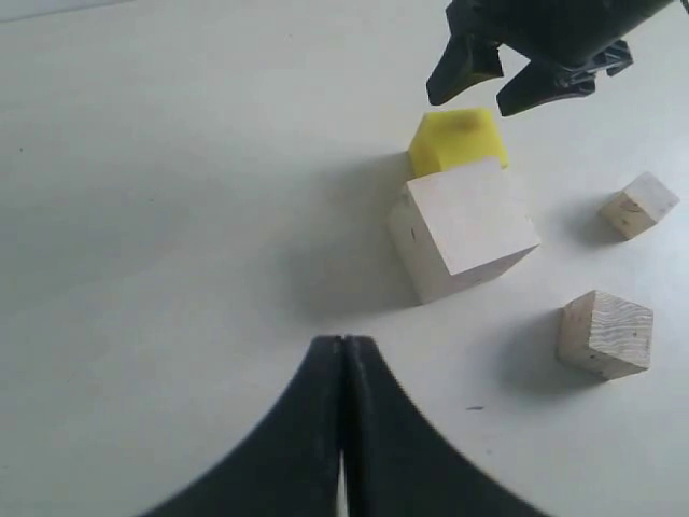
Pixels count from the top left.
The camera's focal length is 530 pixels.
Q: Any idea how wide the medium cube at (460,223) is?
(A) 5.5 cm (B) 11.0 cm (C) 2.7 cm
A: B
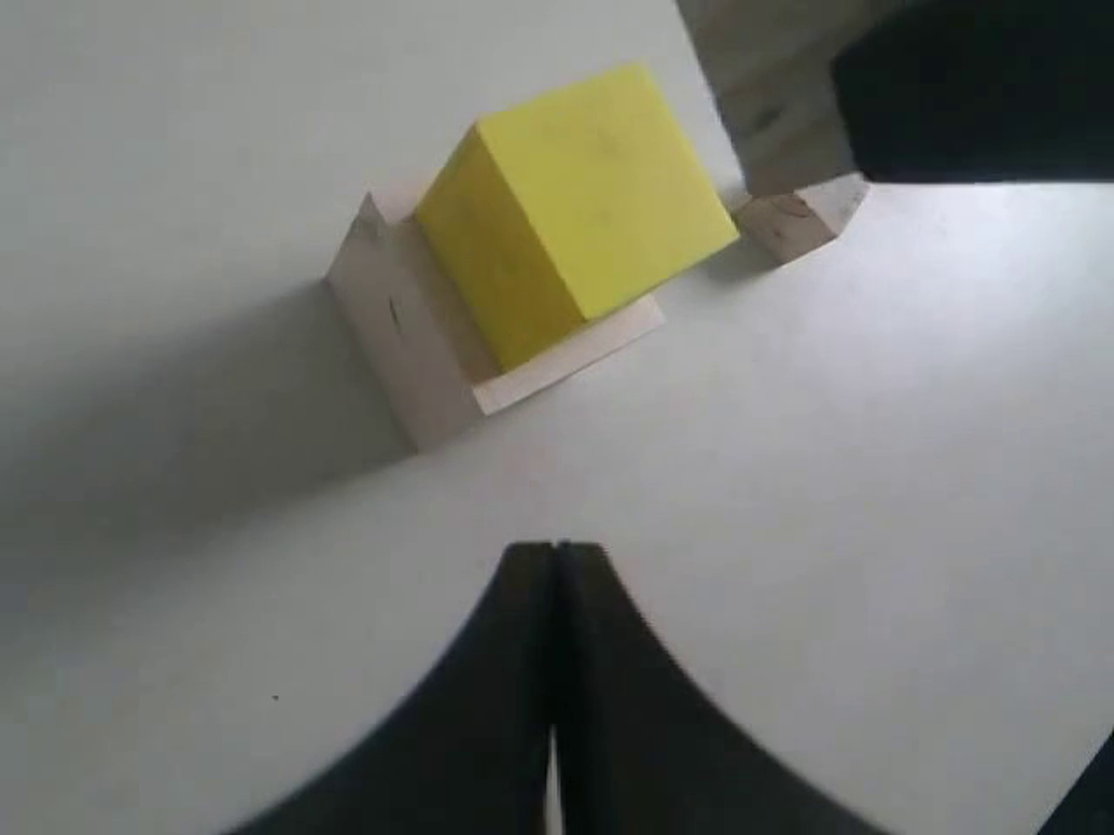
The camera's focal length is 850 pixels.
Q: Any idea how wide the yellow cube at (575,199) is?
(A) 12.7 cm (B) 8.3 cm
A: B
